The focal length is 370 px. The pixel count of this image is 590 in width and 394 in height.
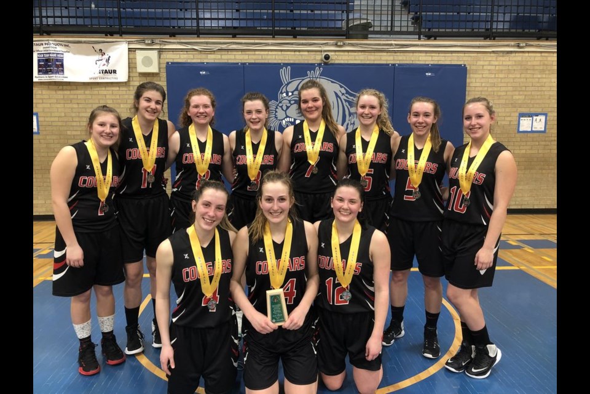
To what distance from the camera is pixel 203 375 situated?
2385 millimetres

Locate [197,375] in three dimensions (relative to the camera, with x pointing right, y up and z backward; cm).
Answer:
(-61, -113, -235)

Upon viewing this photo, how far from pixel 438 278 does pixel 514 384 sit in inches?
34.5

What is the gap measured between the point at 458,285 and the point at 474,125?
1.15 metres

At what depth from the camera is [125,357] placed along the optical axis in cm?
300

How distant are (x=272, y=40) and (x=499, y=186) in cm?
605

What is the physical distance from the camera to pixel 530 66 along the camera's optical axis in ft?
25.2

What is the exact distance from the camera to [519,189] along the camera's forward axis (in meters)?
8.05

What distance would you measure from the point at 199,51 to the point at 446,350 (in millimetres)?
6728

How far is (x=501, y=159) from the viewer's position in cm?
255

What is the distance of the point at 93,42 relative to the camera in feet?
23.5

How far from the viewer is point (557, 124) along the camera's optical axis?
1372mm

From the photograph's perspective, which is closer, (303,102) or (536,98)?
(303,102)

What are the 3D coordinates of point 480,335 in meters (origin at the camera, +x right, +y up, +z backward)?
(1.40, -1.04, -2.80)

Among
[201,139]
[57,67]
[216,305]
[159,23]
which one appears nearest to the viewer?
[216,305]

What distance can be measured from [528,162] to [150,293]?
7826 millimetres

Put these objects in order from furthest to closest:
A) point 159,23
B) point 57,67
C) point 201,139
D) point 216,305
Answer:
1. point 159,23
2. point 57,67
3. point 201,139
4. point 216,305

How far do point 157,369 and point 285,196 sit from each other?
1740mm

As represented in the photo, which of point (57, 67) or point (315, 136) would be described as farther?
point (57, 67)

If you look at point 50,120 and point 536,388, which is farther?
point 50,120

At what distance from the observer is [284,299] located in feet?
8.11

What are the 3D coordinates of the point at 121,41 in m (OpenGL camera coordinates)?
(-3.34, 3.00, -7.20)

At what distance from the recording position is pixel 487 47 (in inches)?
299
